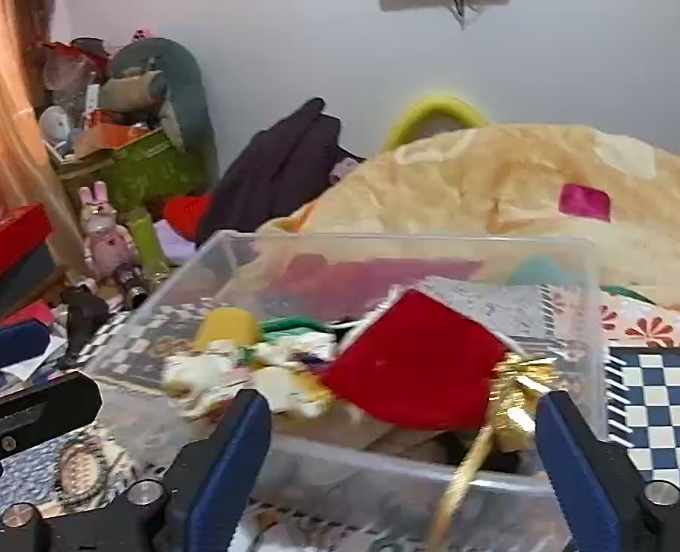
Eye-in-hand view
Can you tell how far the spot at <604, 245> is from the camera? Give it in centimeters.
54.4 cm
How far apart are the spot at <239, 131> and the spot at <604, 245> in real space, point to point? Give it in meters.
1.559 m
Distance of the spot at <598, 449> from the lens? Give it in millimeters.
79 mm
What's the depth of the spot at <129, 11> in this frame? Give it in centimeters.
164.6 cm
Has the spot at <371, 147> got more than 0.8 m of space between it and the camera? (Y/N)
Y
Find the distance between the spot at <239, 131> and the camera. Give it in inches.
70.9 in
